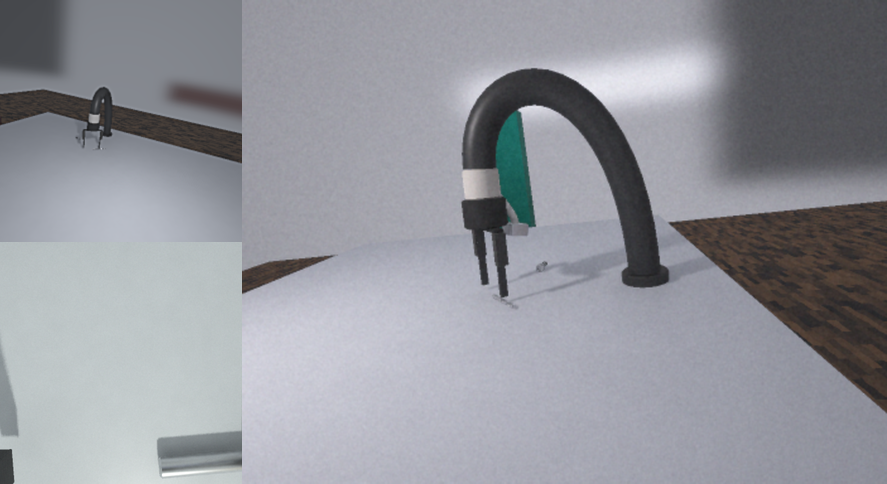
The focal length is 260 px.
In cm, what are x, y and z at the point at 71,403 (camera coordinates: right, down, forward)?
(-2.1, 1.7, 11.3)

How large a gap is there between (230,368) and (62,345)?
0.07 m

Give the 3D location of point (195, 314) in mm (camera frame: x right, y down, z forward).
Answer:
(30, -19, 104)

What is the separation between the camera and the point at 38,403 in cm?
11.3

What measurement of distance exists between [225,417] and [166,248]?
2.89 inches

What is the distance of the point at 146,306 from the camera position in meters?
0.10

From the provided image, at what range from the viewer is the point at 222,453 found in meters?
0.11

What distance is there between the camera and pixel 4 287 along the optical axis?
10.5 cm

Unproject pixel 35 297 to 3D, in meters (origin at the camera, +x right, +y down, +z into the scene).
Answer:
(-0.033, -0.026, 0.105)

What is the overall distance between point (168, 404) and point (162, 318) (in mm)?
36

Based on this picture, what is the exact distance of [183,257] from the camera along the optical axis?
0.327 feet

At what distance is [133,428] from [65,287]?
6.4 cm

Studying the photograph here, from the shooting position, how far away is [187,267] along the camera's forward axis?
10.0 cm

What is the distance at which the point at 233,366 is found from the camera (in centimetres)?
10.7

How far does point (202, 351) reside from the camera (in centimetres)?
10.6

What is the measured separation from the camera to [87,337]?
0.352 ft
